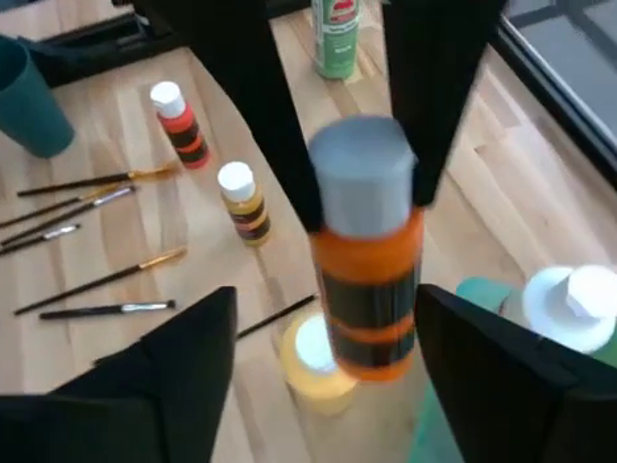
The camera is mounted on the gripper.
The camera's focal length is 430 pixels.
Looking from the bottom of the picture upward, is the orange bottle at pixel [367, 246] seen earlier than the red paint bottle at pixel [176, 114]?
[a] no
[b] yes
[b]
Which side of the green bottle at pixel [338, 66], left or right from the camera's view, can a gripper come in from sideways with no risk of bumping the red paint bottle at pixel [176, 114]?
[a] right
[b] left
[a]
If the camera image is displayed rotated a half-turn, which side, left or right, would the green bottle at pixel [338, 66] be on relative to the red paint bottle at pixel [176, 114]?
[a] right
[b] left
[b]
